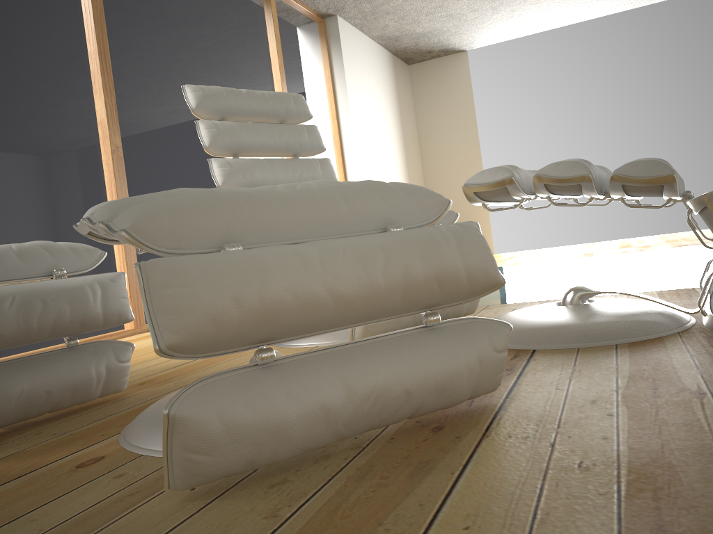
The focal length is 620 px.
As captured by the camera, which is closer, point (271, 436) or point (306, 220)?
point (271, 436)

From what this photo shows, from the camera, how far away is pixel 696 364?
42.6 inches

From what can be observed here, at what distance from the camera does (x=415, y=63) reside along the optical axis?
24.9ft

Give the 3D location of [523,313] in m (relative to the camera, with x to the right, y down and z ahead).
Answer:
(0.43, 0.17, 1.60)

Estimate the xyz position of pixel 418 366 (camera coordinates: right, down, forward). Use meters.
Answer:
(0.09, 0.17, 0.89)

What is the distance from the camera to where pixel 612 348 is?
4.27ft

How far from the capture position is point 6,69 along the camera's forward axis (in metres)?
2.62

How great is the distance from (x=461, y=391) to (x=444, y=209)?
33cm

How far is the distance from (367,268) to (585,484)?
38cm

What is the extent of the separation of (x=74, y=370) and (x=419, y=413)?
0.82m

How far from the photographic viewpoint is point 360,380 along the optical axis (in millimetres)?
838

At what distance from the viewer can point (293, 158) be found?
7.90 feet

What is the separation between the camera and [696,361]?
3.63 feet

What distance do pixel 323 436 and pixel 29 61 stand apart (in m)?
2.61

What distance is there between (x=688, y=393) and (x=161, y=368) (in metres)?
1.45

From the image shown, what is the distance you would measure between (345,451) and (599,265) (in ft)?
9.90

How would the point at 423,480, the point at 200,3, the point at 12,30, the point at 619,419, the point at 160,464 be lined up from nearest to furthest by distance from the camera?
the point at 423,480 → the point at 619,419 → the point at 160,464 → the point at 12,30 → the point at 200,3

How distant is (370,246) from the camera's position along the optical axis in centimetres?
88

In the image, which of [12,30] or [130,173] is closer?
[12,30]

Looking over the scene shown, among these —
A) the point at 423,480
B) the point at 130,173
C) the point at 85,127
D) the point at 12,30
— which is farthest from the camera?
the point at 130,173

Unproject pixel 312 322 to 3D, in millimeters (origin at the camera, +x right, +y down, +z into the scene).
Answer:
(-58, 100, 827)

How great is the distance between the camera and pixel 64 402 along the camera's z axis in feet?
4.34

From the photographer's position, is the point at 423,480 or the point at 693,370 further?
the point at 693,370
